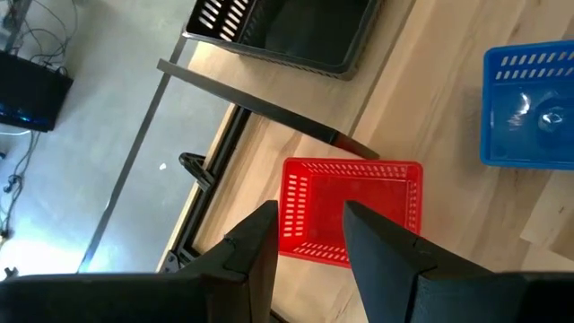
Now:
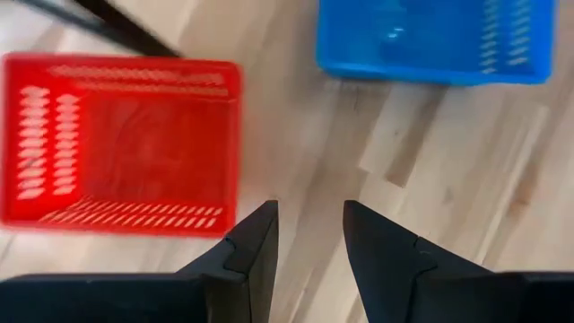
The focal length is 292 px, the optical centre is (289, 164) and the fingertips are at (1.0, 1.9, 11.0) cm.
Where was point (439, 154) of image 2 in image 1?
out of view
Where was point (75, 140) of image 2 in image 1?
[304, 204]
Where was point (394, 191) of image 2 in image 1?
[560, 261]
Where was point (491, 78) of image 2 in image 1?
out of view
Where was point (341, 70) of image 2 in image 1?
[501, 165]
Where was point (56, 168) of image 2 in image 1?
[296, 220]
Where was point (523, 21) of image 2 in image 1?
out of view
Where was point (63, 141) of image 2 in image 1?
[299, 204]
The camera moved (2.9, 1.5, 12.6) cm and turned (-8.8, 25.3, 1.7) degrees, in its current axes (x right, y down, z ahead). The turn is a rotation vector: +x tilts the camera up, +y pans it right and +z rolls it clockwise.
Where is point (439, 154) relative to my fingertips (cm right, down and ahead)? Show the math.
In image 1: out of view, so can't triangulate
Estimated depth ≈ 25.0 cm
Right of the camera ≈ 13.0 cm
Down from the camera ≈ -0.8 cm
From the fingertips = (right, down, depth) - fingertips = (13.0, -0.8, 25.0) - (1.0, 1.9, 11.0) = (12.0, -2.7, 14.0) cm
Between the fingers? no
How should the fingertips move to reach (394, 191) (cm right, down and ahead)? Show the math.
In image 1: (560, 261)
Lens distortion: small, but the parallax is too slight for a reliable depth
Estimated depth ≈ 24.9 cm
Right of the camera = (x - centre x) * depth / focal length = (394 - 289) * 24.9 / 292 = 9.0 cm
Down from the camera = (y - centre y) * depth / focal length = (191 - 164) * 24.9 / 292 = 2.3 cm
From the fingertips = (right, down, depth) - fingertips = (9.0, 2.3, 24.9) - (1.0, 1.9, 11.0) = (8.0, 0.4, 13.9) cm
Between the fingers? no
